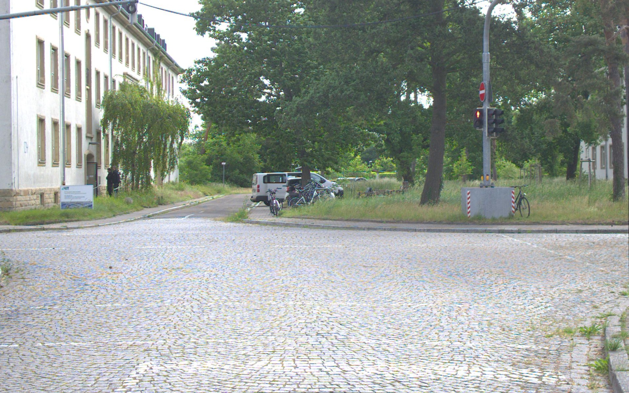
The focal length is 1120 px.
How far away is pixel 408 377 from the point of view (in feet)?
28.6

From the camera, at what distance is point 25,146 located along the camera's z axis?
45.3 metres

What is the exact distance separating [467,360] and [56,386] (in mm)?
3443

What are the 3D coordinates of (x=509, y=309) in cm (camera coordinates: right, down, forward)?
(231, 136, 1310)

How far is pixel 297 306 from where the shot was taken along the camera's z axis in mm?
13183

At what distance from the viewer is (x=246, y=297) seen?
46.0ft

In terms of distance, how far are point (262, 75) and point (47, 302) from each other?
3789 centimetres

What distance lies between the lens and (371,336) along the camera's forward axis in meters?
10.7

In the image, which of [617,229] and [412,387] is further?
[617,229]

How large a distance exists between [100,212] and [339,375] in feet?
117

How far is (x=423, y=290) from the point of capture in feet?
49.6

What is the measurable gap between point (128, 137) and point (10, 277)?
157ft

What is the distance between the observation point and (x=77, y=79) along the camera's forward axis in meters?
56.6

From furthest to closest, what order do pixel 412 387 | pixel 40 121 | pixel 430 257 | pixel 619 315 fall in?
1. pixel 40 121
2. pixel 430 257
3. pixel 619 315
4. pixel 412 387

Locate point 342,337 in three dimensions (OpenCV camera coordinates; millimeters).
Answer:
(283, 1354, 10551)

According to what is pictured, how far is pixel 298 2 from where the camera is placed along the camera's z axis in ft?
174

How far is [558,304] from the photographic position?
13731mm

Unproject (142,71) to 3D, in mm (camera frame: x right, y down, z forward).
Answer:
(-11904, -8423, 78629)

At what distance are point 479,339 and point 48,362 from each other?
159 inches

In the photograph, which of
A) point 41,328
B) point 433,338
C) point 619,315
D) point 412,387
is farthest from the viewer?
point 619,315

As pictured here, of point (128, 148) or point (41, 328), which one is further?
point (128, 148)

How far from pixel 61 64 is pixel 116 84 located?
16.0m

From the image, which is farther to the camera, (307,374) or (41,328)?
(41,328)
